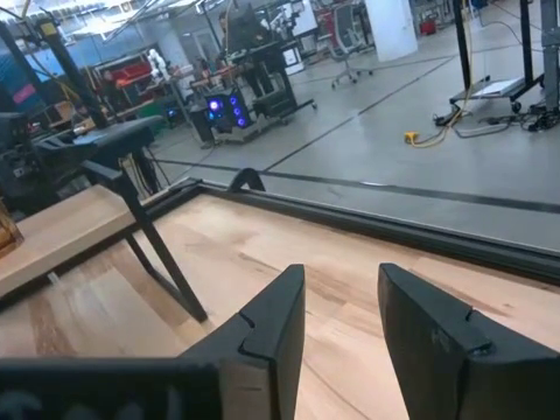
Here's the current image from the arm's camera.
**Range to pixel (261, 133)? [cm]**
490.6 centimetres.

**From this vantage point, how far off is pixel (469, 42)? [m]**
3.291 metres.

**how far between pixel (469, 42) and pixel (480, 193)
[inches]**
81.4 inches.

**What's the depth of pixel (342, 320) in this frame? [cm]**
33.9 centimetres.

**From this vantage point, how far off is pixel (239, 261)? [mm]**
499 millimetres.

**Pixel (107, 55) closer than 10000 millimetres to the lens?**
Yes.

